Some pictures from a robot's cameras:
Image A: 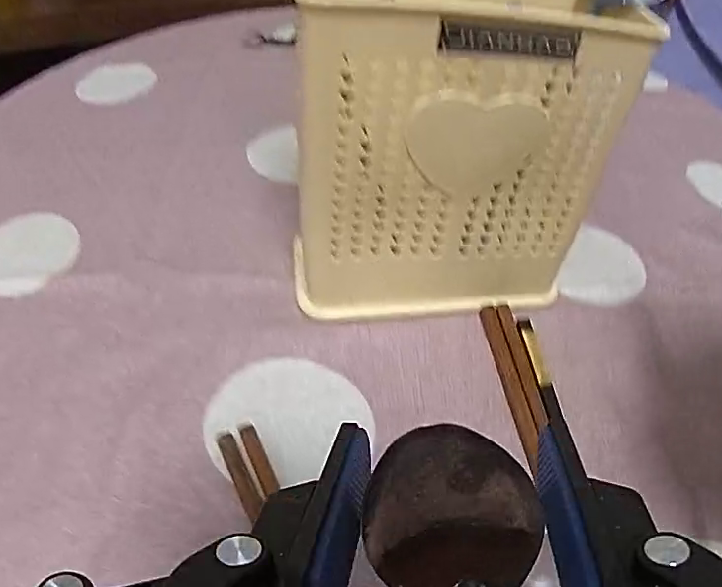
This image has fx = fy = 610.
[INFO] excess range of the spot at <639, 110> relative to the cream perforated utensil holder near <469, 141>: 26.2 cm
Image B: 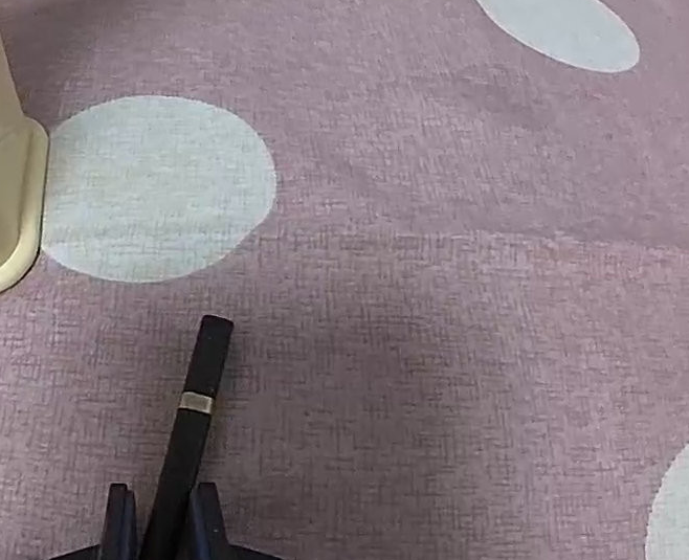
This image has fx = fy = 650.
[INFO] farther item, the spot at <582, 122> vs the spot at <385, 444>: The spot at <582, 122>
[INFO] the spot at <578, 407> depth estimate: 14.8 cm
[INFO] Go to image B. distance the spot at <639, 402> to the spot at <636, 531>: 3.2 cm
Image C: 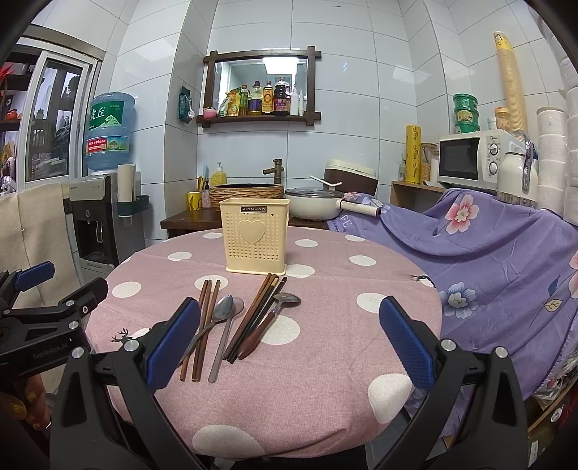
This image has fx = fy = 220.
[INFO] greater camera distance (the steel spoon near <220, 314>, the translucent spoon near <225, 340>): The steel spoon
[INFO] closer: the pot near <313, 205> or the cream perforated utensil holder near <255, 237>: The cream perforated utensil holder
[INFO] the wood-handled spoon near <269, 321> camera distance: 30.3 cm
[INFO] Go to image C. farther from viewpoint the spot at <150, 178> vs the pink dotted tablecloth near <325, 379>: The spot at <150, 178>
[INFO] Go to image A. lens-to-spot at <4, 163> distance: 36.8 cm
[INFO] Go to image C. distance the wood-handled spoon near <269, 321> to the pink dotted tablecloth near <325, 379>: 12.2 cm
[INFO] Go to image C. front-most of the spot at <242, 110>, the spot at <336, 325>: The spot at <336, 325>
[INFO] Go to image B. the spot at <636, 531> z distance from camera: 13.4 cm
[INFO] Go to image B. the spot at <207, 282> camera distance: 15.3 cm
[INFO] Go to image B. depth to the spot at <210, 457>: 13.0 cm
